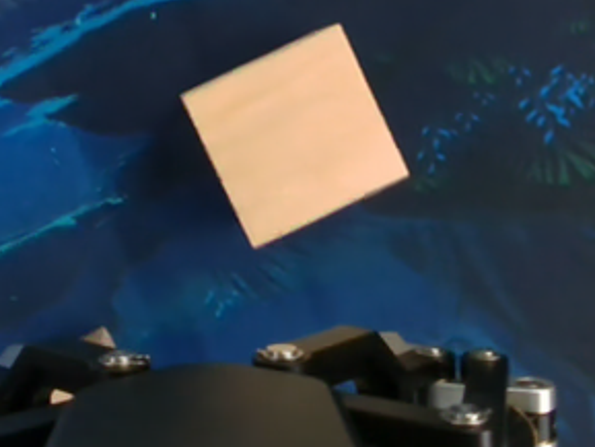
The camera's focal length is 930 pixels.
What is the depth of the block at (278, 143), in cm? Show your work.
Actual size ≈ 6.1 cm
Edge pixels: (216, 172), (373, 99)
Size in the image = sqrt((373 - 216)^2 + (172 - 99)^2) = 173 px
Depth = focal length * actual size / size in the image = 930 * 6.1 / 173 = 32.8 cm
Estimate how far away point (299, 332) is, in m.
0.387
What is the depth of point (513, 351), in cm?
39.1
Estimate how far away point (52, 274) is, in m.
0.381
